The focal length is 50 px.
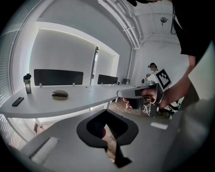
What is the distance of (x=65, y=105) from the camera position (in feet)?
1.083

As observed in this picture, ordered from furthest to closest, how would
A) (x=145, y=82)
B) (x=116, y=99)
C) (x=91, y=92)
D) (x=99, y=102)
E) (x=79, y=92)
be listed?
(x=116, y=99)
(x=91, y=92)
(x=79, y=92)
(x=99, y=102)
(x=145, y=82)

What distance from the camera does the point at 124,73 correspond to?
229.4cm

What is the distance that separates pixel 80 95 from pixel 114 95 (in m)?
0.477

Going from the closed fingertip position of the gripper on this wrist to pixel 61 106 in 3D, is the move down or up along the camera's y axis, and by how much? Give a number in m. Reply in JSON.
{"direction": "down", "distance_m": 0.114}

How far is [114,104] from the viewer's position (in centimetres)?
193.3

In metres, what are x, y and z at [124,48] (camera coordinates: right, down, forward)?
(0.801, -1.551, 1.851)

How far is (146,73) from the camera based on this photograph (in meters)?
2.268

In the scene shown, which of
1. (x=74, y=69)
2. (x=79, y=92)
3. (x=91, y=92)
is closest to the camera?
(x=79, y=92)

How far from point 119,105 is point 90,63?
181.5 cm

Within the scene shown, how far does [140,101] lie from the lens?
0.176 metres

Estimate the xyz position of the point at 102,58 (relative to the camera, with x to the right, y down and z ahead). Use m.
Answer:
(-0.105, -0.758, 1.391)

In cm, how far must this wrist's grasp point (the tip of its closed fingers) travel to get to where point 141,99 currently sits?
14.5

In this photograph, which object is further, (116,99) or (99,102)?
(116,99)

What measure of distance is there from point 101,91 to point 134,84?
252.4 centimetres

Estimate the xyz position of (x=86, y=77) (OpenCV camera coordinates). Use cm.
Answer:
(-47.9, -16.8, 116.1)

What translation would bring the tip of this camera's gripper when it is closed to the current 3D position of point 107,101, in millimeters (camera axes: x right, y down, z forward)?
(5, 145, 494)

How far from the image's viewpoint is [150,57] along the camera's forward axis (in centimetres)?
203.2

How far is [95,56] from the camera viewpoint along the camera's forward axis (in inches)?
47.99

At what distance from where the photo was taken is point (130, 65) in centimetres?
243.5

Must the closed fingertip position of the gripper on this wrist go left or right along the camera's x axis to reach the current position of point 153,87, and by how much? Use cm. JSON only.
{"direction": "right", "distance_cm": 13.7}

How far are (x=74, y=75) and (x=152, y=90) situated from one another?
0.955 m

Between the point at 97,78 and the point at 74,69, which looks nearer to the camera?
the point at 74,69

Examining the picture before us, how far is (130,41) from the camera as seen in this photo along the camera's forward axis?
1.879 m

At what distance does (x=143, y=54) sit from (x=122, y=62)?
1722mm

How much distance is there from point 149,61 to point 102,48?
2.561 metres

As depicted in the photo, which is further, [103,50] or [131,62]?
[131,62]
